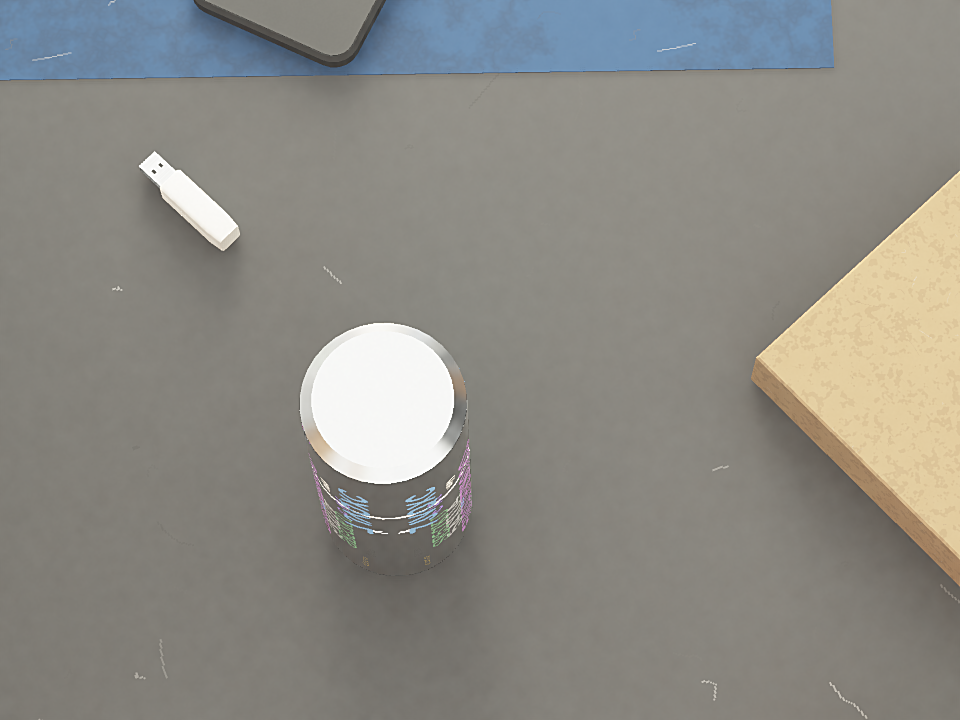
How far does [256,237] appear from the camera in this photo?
113.6 centimetres

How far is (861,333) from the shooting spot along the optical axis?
1094 millimetres

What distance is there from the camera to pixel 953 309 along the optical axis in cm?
109.6

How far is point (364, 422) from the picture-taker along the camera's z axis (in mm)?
975

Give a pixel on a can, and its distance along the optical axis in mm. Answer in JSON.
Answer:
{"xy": [389, 447], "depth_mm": 972}

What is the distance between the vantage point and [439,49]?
45.53 inches

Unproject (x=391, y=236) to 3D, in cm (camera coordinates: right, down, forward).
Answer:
(-3.2, -4.5, 113.5)

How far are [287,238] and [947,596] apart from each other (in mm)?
271

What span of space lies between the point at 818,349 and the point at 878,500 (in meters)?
0.058

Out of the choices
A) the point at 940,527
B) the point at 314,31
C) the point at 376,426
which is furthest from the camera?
the point at 314,31

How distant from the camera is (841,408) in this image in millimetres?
1086

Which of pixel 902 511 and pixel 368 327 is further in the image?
pixel 902 511

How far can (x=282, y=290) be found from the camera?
1.129 m

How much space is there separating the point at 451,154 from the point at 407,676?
196 millimetres

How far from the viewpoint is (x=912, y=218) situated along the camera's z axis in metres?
1.106

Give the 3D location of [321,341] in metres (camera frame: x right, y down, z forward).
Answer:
(-0.057, -0.007, 1.123)

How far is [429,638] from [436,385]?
0.473ft

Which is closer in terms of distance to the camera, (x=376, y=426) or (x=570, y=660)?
(x=376, y=426)
